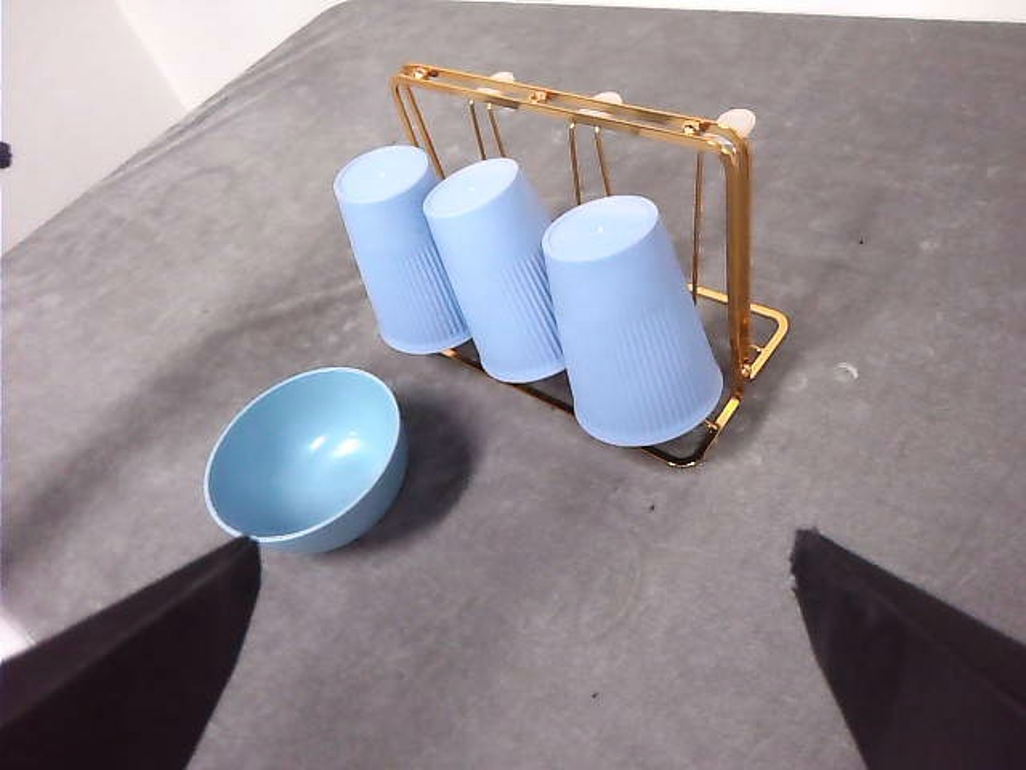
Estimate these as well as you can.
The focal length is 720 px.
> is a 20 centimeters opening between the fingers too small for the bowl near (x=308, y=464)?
No.
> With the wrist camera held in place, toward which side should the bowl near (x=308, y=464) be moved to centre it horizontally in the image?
Right.
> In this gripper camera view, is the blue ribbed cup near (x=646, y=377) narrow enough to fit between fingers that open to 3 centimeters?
No.
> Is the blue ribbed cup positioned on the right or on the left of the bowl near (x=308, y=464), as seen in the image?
Right.
